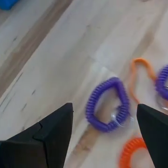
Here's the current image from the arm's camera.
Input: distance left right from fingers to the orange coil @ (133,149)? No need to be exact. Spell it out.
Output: Right: thirty-three millimetres
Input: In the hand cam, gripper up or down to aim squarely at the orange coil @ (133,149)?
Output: Down
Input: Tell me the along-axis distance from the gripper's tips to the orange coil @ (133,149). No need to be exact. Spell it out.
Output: Twenty-four millimetres
